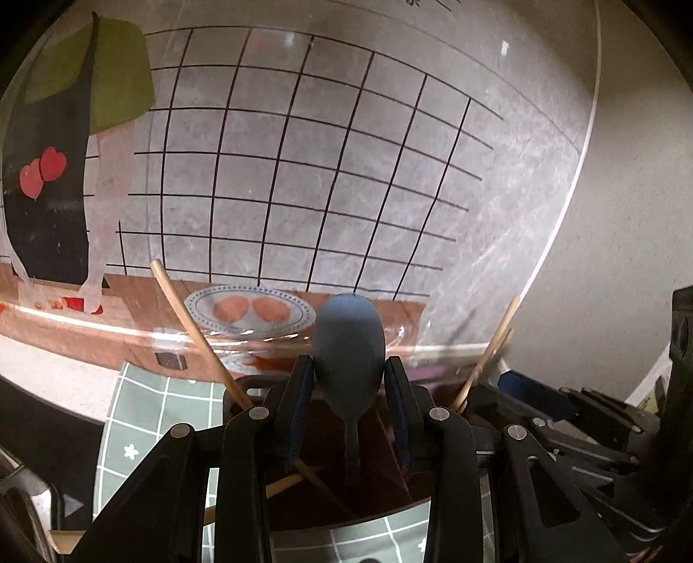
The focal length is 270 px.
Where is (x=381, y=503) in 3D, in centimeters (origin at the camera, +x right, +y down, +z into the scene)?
(1.8, 11.1, 10.7)

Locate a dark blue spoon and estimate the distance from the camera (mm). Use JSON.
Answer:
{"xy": [349, 342], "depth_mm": 114}

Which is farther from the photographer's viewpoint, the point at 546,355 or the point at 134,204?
the point at 546,355

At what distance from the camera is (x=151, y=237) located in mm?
158

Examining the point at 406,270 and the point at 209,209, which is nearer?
the point at 209,209

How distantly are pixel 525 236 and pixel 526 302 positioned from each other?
0.096 meters

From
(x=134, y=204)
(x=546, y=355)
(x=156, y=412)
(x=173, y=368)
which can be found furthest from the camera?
(x=546, y=355)

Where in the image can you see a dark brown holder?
(329, 498)

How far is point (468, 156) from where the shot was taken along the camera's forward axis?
0.177 m

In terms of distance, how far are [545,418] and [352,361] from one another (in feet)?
0.331

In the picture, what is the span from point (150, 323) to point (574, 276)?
442mm

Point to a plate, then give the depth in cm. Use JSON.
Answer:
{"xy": [251, 310], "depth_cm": 21.7}

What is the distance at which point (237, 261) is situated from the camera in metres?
0.189

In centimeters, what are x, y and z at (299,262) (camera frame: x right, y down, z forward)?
(-3.8, -2.4, 20.2)

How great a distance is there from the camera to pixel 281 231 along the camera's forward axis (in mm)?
184

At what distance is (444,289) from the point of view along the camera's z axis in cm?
25.4

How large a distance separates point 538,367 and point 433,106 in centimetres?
30.2

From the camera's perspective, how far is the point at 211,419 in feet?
0.682

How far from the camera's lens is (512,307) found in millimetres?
203

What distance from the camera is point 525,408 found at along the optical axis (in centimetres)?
10.5
